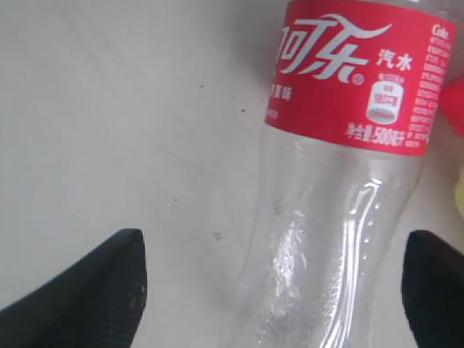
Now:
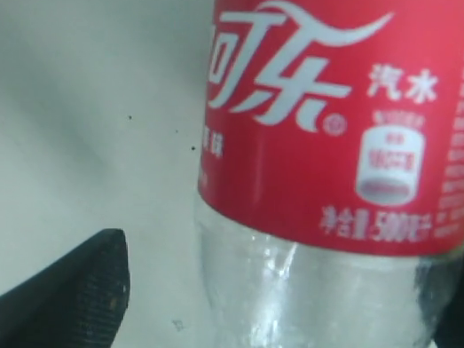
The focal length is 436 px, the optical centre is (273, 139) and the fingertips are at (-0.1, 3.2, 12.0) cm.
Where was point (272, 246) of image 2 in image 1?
[315, 148]
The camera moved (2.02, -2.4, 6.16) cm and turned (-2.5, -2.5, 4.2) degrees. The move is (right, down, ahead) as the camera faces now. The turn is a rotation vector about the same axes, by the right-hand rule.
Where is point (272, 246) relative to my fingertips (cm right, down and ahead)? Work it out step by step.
In image 1: (315, 148)
Lens distortion: small
Without the rotation = (315, 148) rotated by (2.5, 2.5, -4.2) degrees = (334, 125)
Disparity in y = 125 - 246 = -121 px
Pixels from centre = 125 - 139 = -14 px
Depth = (focal length * move down - pixels from centre * move ahead) / disparity = (436 * (-2.4) - (-14) * 6.16) / (-121) = (-1046.4 - (-86.24)) / (-121) = -960.16 / (-121) = 7.9 cm
Right of the camera = (x - centre x) * depth / focal length = (272 - 273) * 7.9 / 436 = 0.0 cm
Down from the camera = (y - centre y) * depth / focal length = (246 - 139) * 7.9 / 436 = 1.9 cm
From the fingertips = (right, down, depth) - fingertips = (0.0, 1.9, 7.9) - (-0.1, 3.2, 12.0) = (0.1, -1.3, -4.1) cm
Would the fingertips close on that exact spot? no
